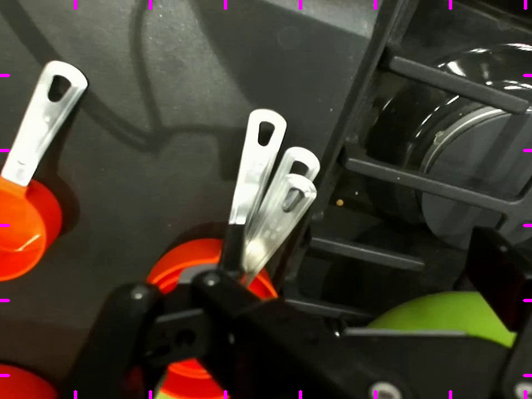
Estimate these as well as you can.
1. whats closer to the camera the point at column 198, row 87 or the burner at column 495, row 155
point at column 198, row 87
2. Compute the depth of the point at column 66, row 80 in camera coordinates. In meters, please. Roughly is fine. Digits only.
0.22
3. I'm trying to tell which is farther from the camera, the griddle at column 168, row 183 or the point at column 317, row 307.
point at column 317, row 307
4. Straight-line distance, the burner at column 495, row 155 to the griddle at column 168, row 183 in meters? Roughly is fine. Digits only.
0.22
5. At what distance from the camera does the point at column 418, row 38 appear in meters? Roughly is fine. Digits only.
0.27
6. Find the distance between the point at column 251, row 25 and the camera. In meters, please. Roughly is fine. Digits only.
0.20
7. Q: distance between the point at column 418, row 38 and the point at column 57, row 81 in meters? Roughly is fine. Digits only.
0.22
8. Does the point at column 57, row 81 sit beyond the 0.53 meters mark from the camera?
no
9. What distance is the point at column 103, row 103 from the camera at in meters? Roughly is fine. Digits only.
0.22
